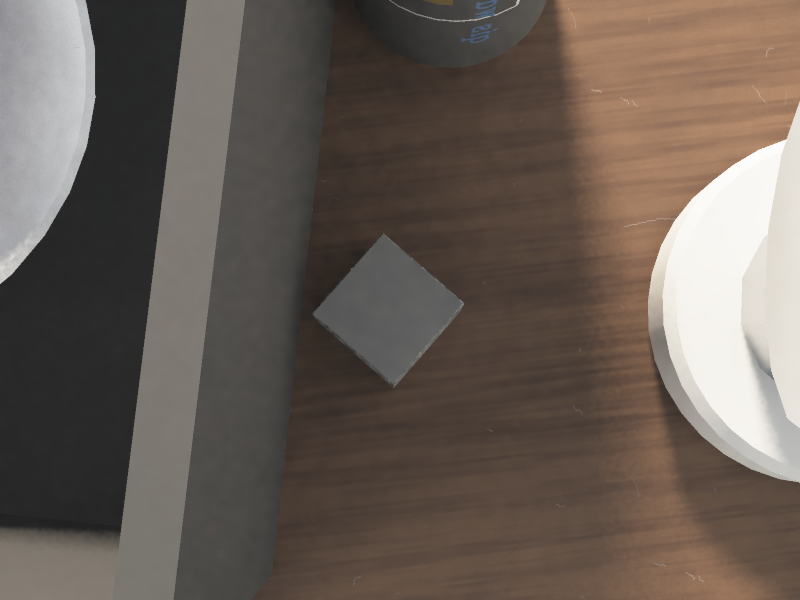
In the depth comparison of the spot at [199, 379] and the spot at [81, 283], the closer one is the spot at [199, 379].
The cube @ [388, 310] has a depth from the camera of 17.4 inches.
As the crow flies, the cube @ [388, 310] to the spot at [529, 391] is 2.8 inches.
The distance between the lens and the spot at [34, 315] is 18.8 inches.
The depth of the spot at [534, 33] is 19.3 inches.
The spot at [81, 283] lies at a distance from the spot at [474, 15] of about 7.2 inches.
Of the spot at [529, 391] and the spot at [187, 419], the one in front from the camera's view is the spot at [187, 419].
